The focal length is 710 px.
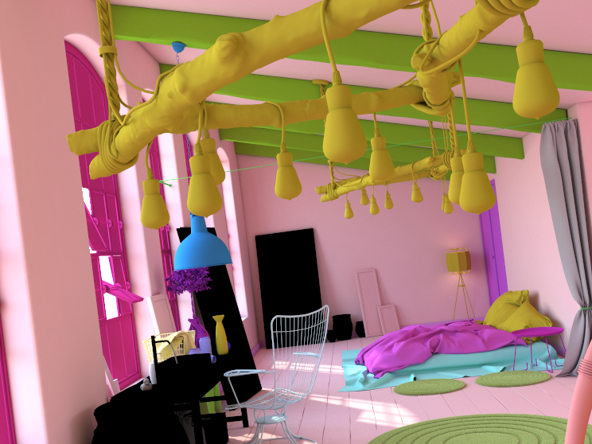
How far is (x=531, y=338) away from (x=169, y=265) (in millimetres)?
4517

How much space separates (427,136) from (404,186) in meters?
3.71

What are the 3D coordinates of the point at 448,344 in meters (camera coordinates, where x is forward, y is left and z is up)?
(9.16, -1.97, -1.58)

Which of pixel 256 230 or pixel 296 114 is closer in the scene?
pixel 296 114

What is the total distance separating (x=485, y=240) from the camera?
1335cm

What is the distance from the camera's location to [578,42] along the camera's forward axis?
227 inches

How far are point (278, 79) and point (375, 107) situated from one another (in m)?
5.59

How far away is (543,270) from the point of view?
9647 millimetres

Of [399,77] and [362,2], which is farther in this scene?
[399,77]

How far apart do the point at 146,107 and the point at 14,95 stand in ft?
8.31

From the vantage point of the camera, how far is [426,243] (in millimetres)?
13663

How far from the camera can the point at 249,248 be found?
13898mm

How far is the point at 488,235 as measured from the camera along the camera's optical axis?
42.9 feet

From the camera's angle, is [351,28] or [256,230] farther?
[256,230]

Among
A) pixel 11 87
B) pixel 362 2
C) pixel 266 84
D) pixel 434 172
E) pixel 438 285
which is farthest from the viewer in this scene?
pixel 438 285

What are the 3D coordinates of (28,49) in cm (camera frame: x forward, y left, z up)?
(461, 175, 112)

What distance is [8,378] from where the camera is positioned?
162 inches

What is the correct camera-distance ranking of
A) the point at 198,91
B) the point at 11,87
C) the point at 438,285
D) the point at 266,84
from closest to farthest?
the point at 198,91 < the point at 11,87 < the point at 266,84 < the point at 438,285

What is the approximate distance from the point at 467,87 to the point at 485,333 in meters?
3.44

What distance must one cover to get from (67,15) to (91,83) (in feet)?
3.58

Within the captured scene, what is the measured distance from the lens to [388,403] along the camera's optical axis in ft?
24.7

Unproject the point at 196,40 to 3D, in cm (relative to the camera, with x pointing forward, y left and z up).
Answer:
(624, 88, 159)

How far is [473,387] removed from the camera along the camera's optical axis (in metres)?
7.83
